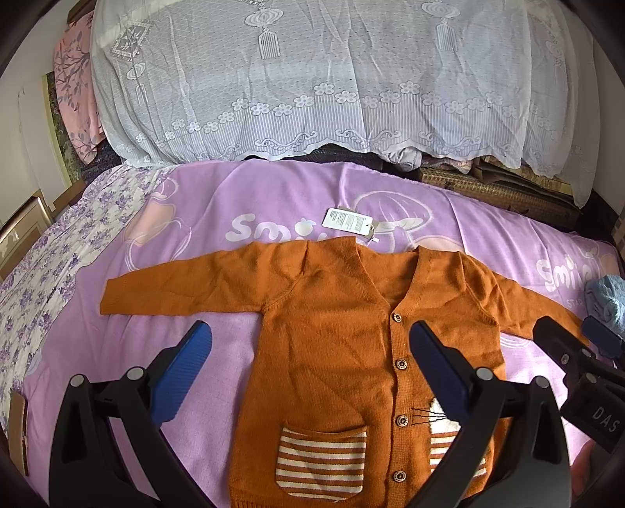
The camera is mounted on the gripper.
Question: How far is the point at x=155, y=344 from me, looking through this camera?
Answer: 24.3 centimeters

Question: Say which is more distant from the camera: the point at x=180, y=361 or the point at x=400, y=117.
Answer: the point at x=400, y=117

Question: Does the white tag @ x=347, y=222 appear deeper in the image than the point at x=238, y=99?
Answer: no

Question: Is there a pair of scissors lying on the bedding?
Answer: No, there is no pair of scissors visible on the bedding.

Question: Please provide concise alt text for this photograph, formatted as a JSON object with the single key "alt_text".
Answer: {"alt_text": "A rust-orange buttoned cardigan with striped pockets lies on a purple sheet, with black robotic grippers in the foreground."}

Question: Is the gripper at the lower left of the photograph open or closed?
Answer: It is open.

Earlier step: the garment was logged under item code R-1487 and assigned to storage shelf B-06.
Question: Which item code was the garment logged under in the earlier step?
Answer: Item code R-1487.

